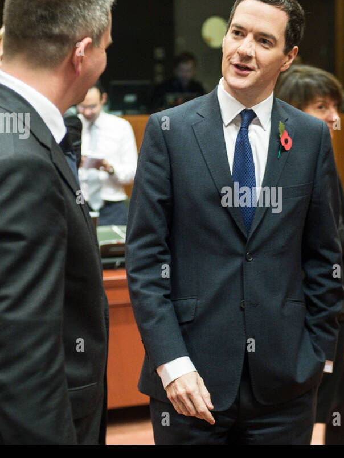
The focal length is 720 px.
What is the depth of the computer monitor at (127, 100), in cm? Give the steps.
Edges: (107, 91), (153, 91)
True span: about 36.8 cm
Apparent span = 153 - 107 = 46 px
Depth = focal length * true span / apparent span = 720 * 36.8 / 46 = 576.0 cm
